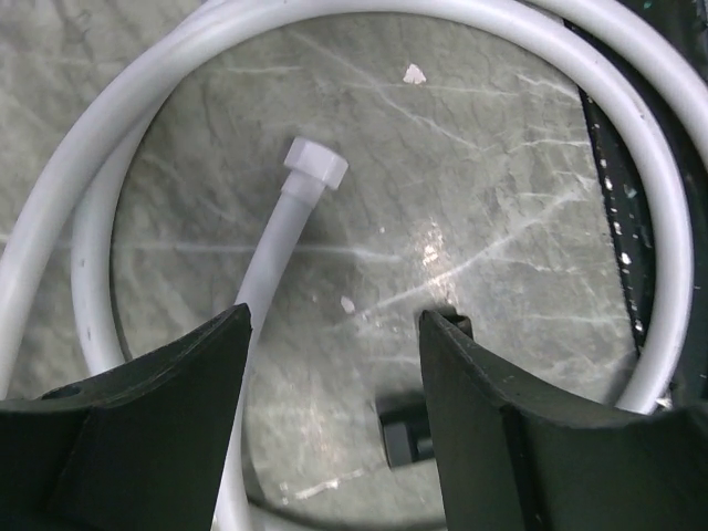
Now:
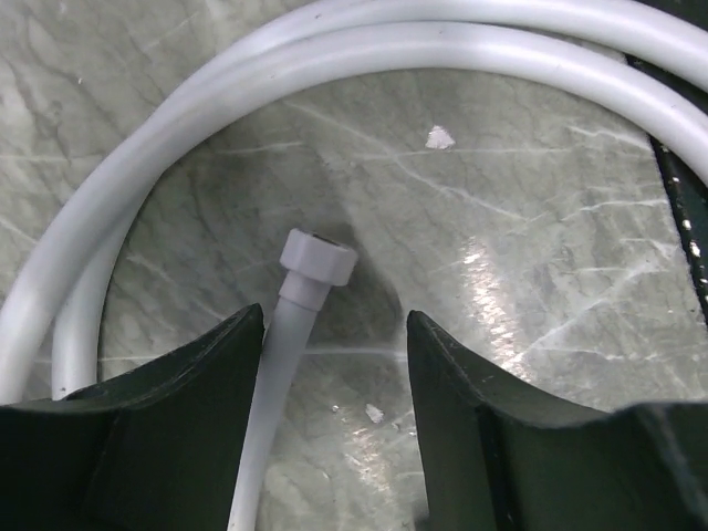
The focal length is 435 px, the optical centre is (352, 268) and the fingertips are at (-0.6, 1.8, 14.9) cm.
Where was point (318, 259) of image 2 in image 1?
[319, 162]
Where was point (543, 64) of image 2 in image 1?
[500, 19]
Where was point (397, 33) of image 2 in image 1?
out of view
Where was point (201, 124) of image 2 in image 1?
[215, 42]
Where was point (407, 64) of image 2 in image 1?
[392, 8]
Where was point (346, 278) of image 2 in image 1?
[338, 182]
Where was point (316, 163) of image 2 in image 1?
[312, 86]
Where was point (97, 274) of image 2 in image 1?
[115, 170]
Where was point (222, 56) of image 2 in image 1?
out of view
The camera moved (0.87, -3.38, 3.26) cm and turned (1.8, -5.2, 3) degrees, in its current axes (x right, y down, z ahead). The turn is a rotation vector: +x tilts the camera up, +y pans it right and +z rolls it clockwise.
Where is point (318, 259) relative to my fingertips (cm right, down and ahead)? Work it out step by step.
Same point in image 1: (319, 162)
Lens distortion: small
Without the rotation = (319, 162) rotated by (-1.8, 5.2, -3) degrees = (354, 178)
Shift in y = 178 − 259 = -81 px
Pixels from centre = 178 − 268 = -90 px
Depth = (focal length × move down − pixels from centre × move ahead) / shift = (435 × (-3.38) − (-90) × 3.26) / (-81) = (-1470.3 − (-293.4)) / (-81) = -1176.9 / (-81) = 14.5 cm
Right of the camera = (x − centre x) × depth / focal length = (318 − 352) × 14.5 / 435 = -1.1 cm
Down from the camera = (y − centre y) × depth / focal length = (259 − 268) × 14.5 / 435 = -0.3 cm
Offset = (right, down, depth) − fingertips = (-1.1, -0.3, 14.5) − (-0.6, 1.8, 14.9) = (-0.5, -2.1, -0.4) cm
Would the fingertips close on that exact spot? maybe
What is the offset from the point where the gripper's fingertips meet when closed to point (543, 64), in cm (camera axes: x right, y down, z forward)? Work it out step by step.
Same point in image 1: (500, 19)
Lens distortion: small
Without the rotation = (500, 19) rotated by (-1.8, 5.2, -3) degrees = (529, 20)
Shift in y = 20 − 64 = -44 px
Pixels from centre = 20 − 268 = -248 px
Depth = (focal length × move down − pixels from centre × move ahead) / shift = (435 × (-3.38) − (-248) × 3.26) / (-44) = (-1470.3 − (-808.48)) / (-44) = -661.82 / (-44) = 15.0 cm
Right of the camera = (x − centre x) × depth / focal length = (543 − 352) × 15.0 / 435 = 6.6 cm
Down from the camera = (y − centre y) × depth / focal length = (64 − 268) × 15.0 / 435 = -7.0 cm
Offset = (right, down, depth) − fingertips = (6.6, -7.0, 15.0) − (-0.6, 1.8, 14.9) = (7.2, -8.8, 0.1) cm
Would the fingertips close on that exact spot? no
